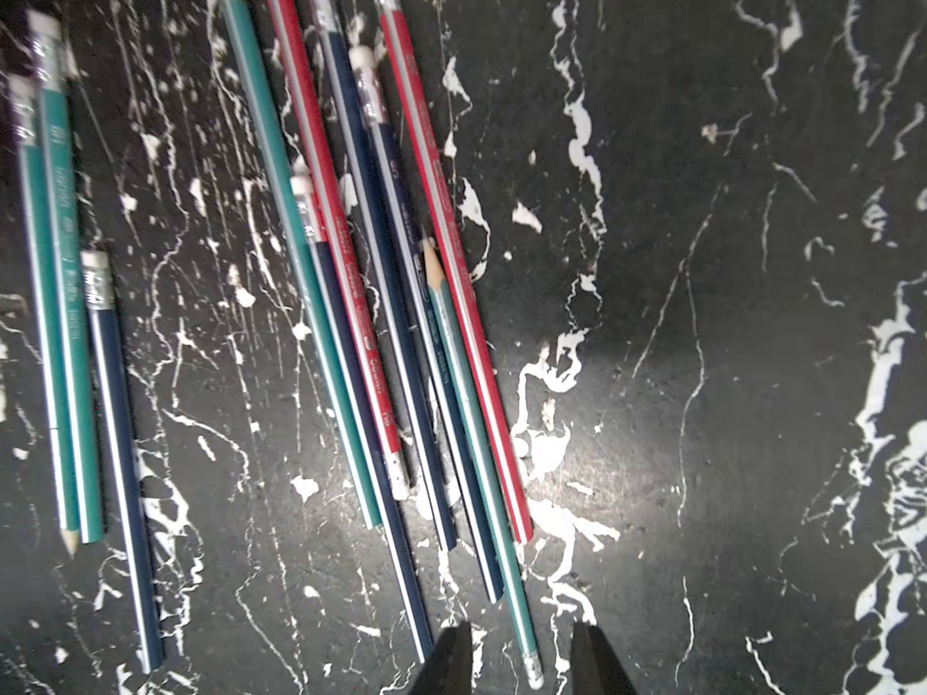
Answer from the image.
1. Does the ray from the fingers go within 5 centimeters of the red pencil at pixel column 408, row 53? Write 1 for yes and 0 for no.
0
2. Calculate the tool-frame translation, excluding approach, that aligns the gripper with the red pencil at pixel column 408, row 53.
Shift 36 millimeters to the left and 115 millimeters up.
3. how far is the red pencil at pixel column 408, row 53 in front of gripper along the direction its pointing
The red pencil at pixel column 408, row 53 is 98 millimeters ahead.
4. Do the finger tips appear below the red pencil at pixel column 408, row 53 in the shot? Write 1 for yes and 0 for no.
1.
